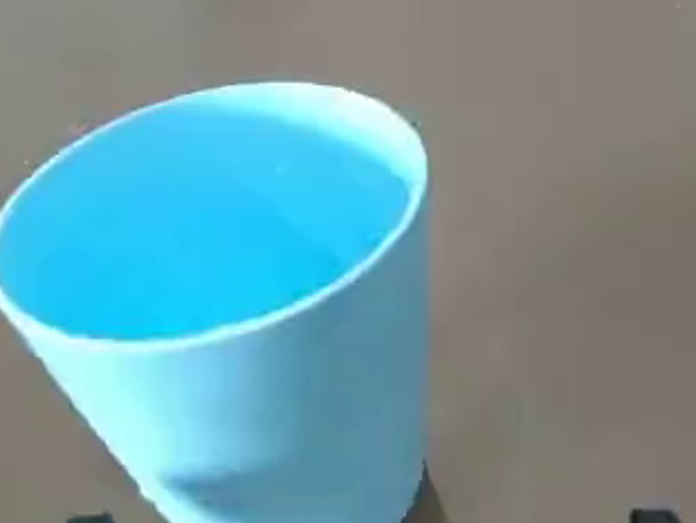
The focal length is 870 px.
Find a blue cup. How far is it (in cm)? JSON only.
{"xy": [209, 268], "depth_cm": 19.0}
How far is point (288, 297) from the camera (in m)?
0.198
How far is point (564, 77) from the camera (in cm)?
34.0
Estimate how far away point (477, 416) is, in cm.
21.2
